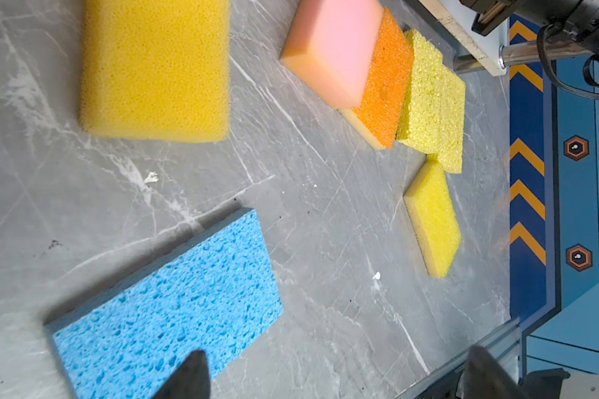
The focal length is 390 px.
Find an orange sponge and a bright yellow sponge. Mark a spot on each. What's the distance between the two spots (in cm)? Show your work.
Orange sponge: pixel (373, 118), depth: about 35.9 cm
Bright yellow sponge: pixel (419, 121), depth: about 43.8 cm
Offset across the image: about 6.0 cm
Depth offset = 43.8 - 35.9 = 7.9 cm
Straight-line distance = sqrt(offset across the image^2 + depth offset^2) = sqrt(6.0^2 + 7.9^2) = 9.9 cm
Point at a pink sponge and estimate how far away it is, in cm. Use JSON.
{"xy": [339, 15], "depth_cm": 30.7}
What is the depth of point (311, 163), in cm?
32.1
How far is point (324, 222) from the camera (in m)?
0.331
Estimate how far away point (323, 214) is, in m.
0.332
